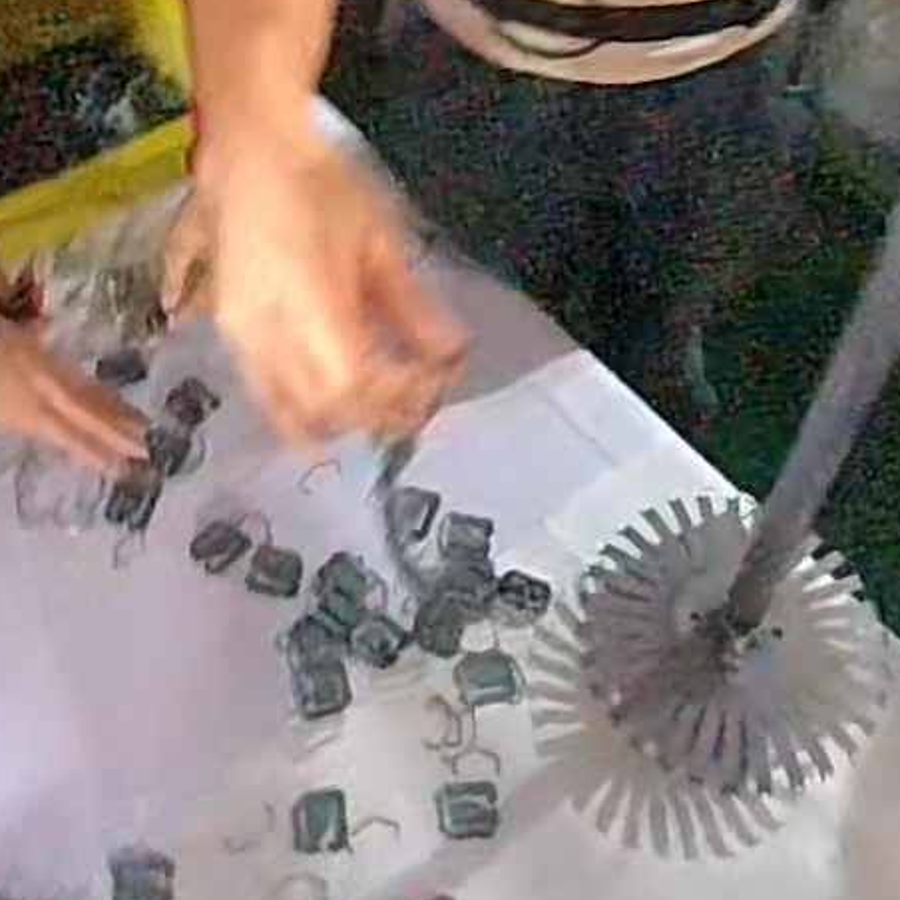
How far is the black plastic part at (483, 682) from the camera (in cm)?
84.1
